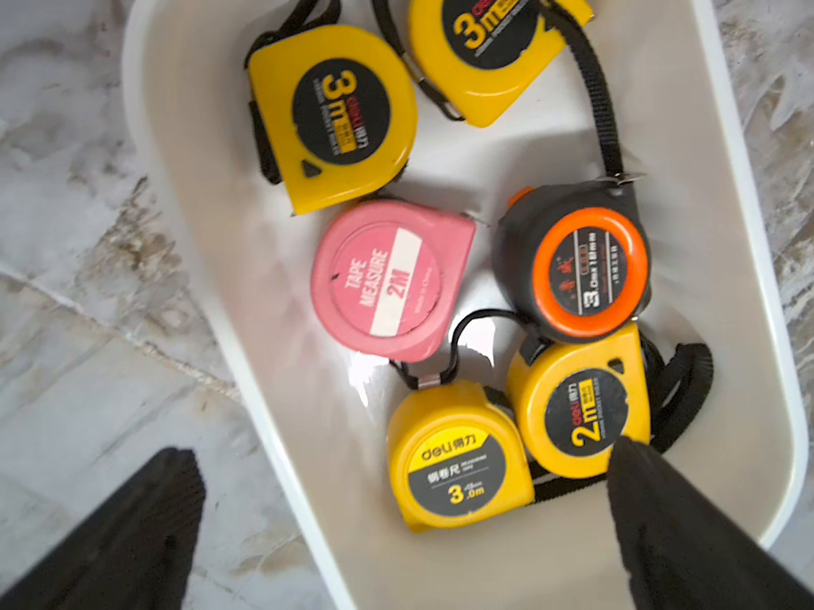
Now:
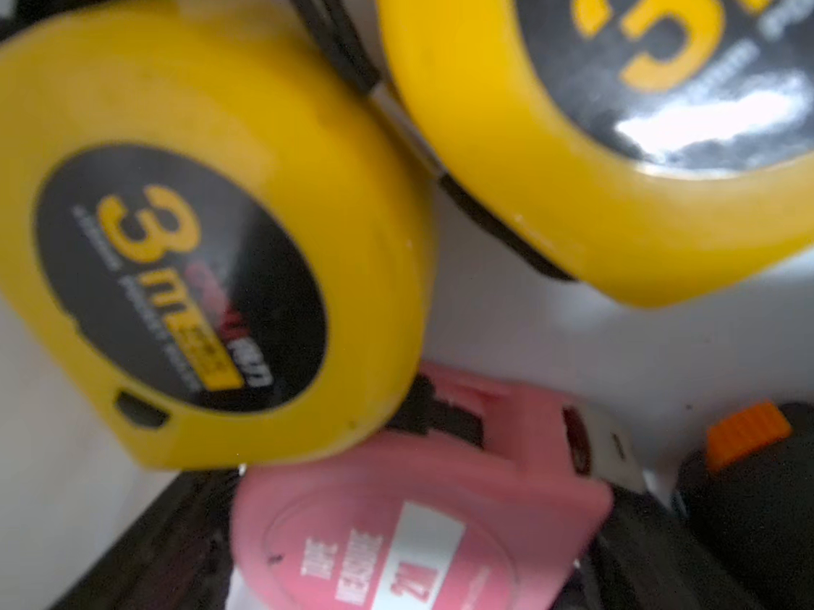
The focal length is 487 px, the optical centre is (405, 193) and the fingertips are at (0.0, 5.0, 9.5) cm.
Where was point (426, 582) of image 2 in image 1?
[403, 283]
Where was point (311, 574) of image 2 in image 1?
[350, 285]
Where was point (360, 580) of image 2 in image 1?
[373, 286]
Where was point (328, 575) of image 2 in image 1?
[359, 285]
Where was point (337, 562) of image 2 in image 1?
[364, 274]
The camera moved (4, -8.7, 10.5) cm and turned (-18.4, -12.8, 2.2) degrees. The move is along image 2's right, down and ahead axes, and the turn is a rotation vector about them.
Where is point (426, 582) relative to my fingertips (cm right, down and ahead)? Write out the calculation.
In image 1: (403, 283)
Lens distortion: small
Without the rotation = (403, 283) rotated by (18.4, 12.8, -2.2) degrees = (515, 123)
Parallax in y = 123 - 582 = -459 px
Pixels from centre = 123 - 193 = -70 px
Depth = (focal length * move down - pixels from centre * move ahead) / parallax = (487 * (-8.7) - (-70) * 10.5) / (-459) = (-4236.9 - (-735)) / (-459) = -3501.9 / (-459) = 7.6 cm
Right of the camera ≈ 0.3 cm
Down from the camera ≈ 5.7 cm
Offset = (right, down, depth) - fingertips = (0.3, 5.7, 7.6) - (0.0, 5.0, 9.5) = (0.3, 0.7, -1.9) cm
Would closing now pinch that exact spot? yes
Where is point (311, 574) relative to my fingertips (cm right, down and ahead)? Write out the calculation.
In image 1: (350, 285)
Lens distortion: small
Without the rotation = (350, 285) rotated by (18.4, 12.8, -2.2) degrees = (461, 126)
Parallax in y = 126 - 574 = -448 px
Pixels from centre = 126 - 193 = -67 px
Depth = (focal length * move down - pixels from centre * move ahead) / parallax = (487 * (-8.7) - (-67) * 10.5) / (-448) = (-4236.9 - (-703.5)) / (-448) = -3533.4 / (-448) = 7.9 cm
Right of the camera ≈ -1.5 cm
Down from the camera ≈ 5.8 cm
Offset = (right, down, depth) - fingertips = (-1.5, 5.8, 7.9) - (0.0, 5.0, 9.5) = (-1.5, 0.8, -1.6) cm
Would closing now pinch that exact spot? yes
